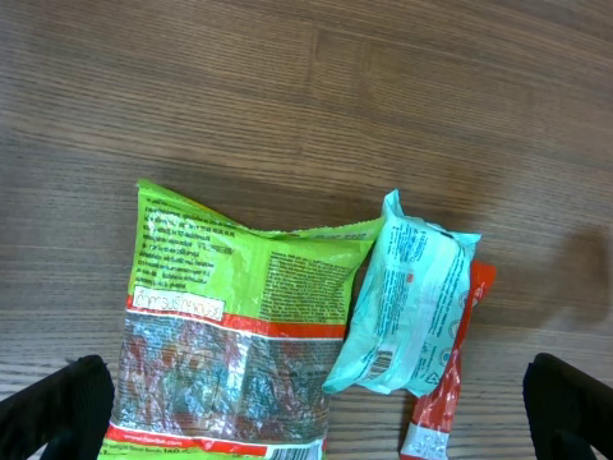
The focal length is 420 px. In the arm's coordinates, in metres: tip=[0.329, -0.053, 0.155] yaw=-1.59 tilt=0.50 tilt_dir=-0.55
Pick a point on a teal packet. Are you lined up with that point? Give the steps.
Teal packet: at (409, 311)
Going straight down, the gripper lands at: (252, 283)
Offset right in the picture ~ 0.093 m
Offset up in the picture ~ -0.019 m
Picture right, in the arm's axes = (cos(yaw), sin(yaw)) = (cos(-1.59), sin(-1.59)) = (-0.019, -1.000)
Picture up, in the arm's axes = (-sin(yaw), cos(yaw)) = (1.000, -0.019)
Move = offset right * picture right + offset up * picture up = 0.093 * (-0.019, -1.000) + (-0.019) * (1.000, -0.019) = (-0.021, -0.093) m
Goal = tip + move = (0.329, -0.053) + (-0.021, -0.093) = (0.308, -0.146) m
Length of the move = sqrt((-0.021)**2 + (-0.093)**2) = 0.095 m
Lined up (within 0.02 m)? 0.095 >= 0.02, so no
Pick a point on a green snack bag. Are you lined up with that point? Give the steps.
Green snack bag: at (238, 300)
Going straight down, the gripper lands at: (252, 283)
Offset right in the picture ~ -0.008 m
Offset up in the picture ~ -0.010 m
Picture right, in the arm's axes = (cos(yaw), sin(yaw)) = (cos(-1.59), sin(-1.59)) = (-0.019, -1.000)
Picture up, in the arm's axes = (-sin(yaw), cos(yaw)) = (1.000, -0.019)
Move = offset right * picture right + offset up * picture up = -0.008 * (-0.019, -1.000) + (-0.010) * (1.000, -0.019) = (-0.010, 0.008) m
Goal = tip + move = (0.329, -0.053) + (-0.010, 0.008) = (0.319, -0.045) m
Length of the move = sqrt((-0.010)**2 + 0.008**2) = 0.013 m
Lined up (within 0.02 m)? 0.013 < 0.02, so yes
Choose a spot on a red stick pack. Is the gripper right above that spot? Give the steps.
Red stick pack: at (434, 413)
Going straight down, the gripper lands at: (252, 283)
Offset right in the picture ~ 0.126 m
Offset up in the picture ~ -0.097 m
Picture right, in the arm's axes = (cos(yaw), sin(yaw)) = (cos(-1.59), sin(-1.59)) = (-0.019, -1.000)
Picture up, in the arm's axes = (-sin(yaw), cos(yaw)) = (1.000, -0.019)
Move = offset right * picture right + offset up * picture up = 0.126 * (-0.019, -1.000) + (-0.097) * (1.000, -0.019) = (-0.099, -0.124) m
Goal = tip + move = (0.329, -0.053) + (-0.099, -0.124) = (0.230, -0.177) m
Length of the move = sqrt((-0.099)**2 + (-0.124)**2) = 0.159 m
Lined up (within 0.02 m)? 0.159 >= 0.02, so no
